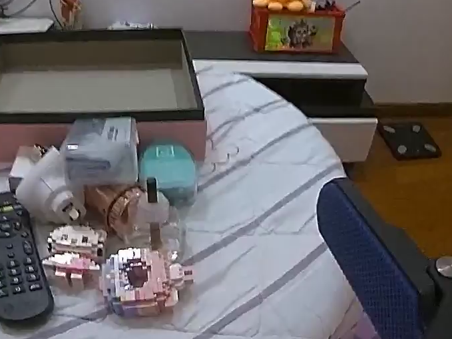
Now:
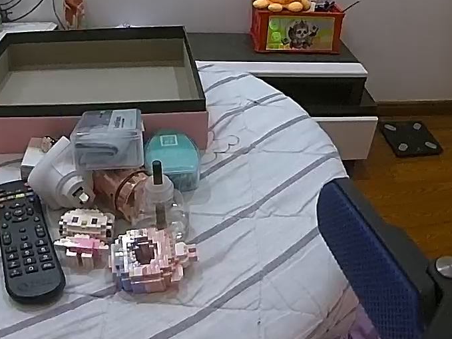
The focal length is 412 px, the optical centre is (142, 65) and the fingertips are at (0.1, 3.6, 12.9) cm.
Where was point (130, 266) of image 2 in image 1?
[121, 289]
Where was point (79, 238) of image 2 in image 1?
[69, 257]
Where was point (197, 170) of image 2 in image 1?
[194, 183]
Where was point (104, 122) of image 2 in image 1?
[97, 131]
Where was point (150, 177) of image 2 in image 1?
[144, 194]
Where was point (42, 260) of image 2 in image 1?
[29, 280]
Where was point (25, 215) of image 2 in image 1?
[13, 230]
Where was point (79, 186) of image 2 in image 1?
[69, 201]
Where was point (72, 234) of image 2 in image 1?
[62, 253]
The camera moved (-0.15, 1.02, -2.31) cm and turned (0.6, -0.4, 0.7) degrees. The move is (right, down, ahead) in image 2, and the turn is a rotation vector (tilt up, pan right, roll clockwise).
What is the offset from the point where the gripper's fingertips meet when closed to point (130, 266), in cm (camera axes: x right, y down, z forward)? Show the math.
In image 1: (121, 289)
Lens distortion: too large to triangulate
Estimated depth ≈ 27.1 cm
Right of the camera ≈ -0.9 cm
Down from the camera ≈ 14.4 cm
From the fingertips = (right, down, depth) - fingertips = (-0.9, 14.4, 27.1) - (0.1, 3.6, 12.9) = (-1.0, 10.8, 14.2) cm
Between the fingers? no
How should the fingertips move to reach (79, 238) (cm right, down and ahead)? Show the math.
In image 1: (69, 257)
Lens distortion: too large to triangulate
Estimated depth ≈ 30.3 cm
Right of the camera ≈ -5.0 cm
Down from the camera ≈ 13.7 cm
From the fingertips = (right, down, depth) - fingertips = (-5.0, 13.7, 30.3) - (0.1, 3.6, 12.9) = (-5.1, 10.1, 17.4) cm
Between the fingers? no
